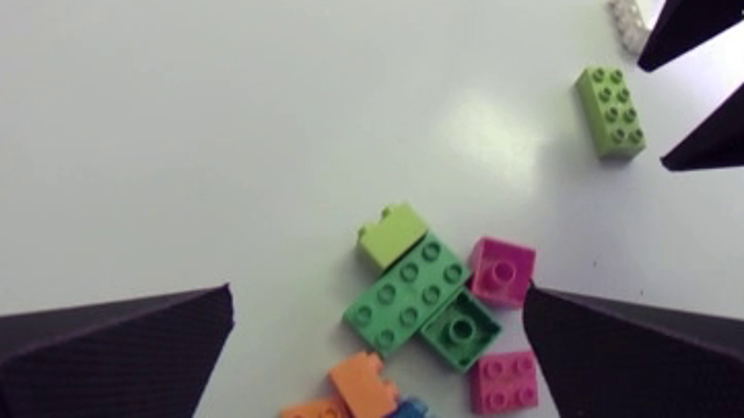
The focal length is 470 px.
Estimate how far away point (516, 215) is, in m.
0.270
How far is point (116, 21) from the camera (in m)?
0.311
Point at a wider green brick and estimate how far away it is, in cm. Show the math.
Location: (421, 283)
Edge pixels: (363, 337), (452, 254)
Size in the image = √((452 - 363)² + (337 - 254)²) = 122 px
Physical size ≈ 6.2 cm
Depth = focal length · physical size / size in the image = 470 · 6.2 / 122 = 23.9 cm
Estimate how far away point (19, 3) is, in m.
0.319
